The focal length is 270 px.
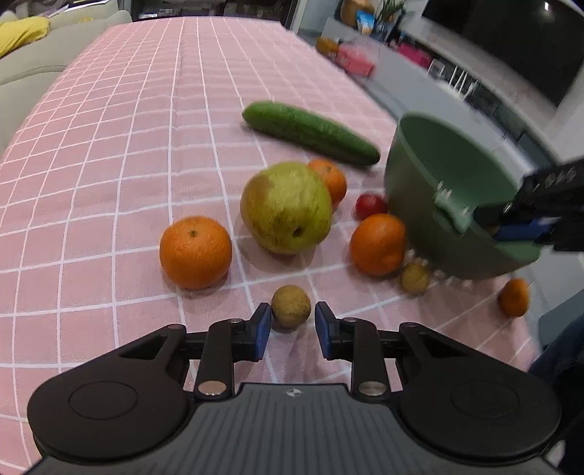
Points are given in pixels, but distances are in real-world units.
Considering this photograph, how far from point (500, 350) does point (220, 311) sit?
0.926ft

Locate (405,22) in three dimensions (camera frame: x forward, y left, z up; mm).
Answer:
(1555, -922, 1835)

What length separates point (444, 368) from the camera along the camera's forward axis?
6.2 cm

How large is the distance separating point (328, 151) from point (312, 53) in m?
0.473

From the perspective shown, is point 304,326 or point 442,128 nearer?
point 304,326

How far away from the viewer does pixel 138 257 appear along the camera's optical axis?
0.180 m

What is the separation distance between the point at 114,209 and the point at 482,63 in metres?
2.001

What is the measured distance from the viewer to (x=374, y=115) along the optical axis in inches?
16.43

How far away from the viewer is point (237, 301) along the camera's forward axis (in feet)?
0.603

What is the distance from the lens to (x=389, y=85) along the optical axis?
1.678m

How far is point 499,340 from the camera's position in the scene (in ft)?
0.724

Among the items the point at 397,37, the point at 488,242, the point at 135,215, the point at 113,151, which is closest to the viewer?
the point at 488,242

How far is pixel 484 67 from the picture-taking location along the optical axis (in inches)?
44.64

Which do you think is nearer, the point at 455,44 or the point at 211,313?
the point at 211,313

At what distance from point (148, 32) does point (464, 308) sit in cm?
91.1

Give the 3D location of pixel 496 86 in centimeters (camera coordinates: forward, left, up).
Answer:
(112.1, -125.3, 97.5)

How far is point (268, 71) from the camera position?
427 millimetres

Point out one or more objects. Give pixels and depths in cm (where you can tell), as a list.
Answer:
- large green pear (287, 207): 17.1 cm
- small red fruit (371, 205): 24.6 cm
- sofa (33, 73)
- cucumber (310, 132): 28.1 cm
- small orange (514, 297): 22.6 cm
